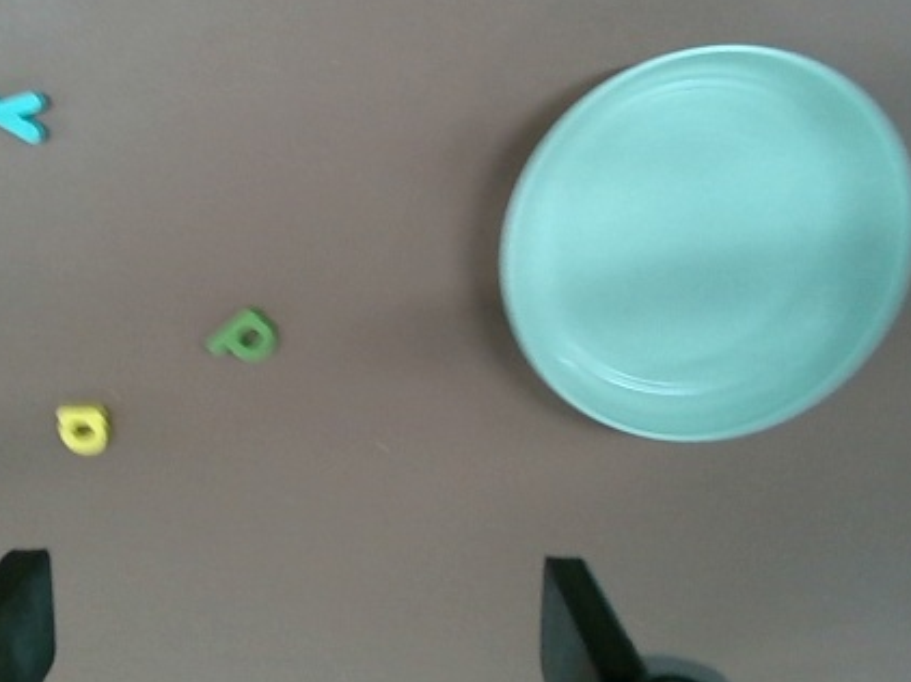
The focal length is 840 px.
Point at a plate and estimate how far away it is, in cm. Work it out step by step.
Location: (711, 229)
Edge pixels: (710, 48), (710, 439)
Apparent span = 439 - 48 = 391 px
True span ≈ 19.7 cm
Distance from the camera = focal length · true span / apparent span = 840 · 19.7 / 391 = 42.3 cm
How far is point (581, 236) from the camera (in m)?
0.419
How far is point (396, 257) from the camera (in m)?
0.429
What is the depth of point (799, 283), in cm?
42.6
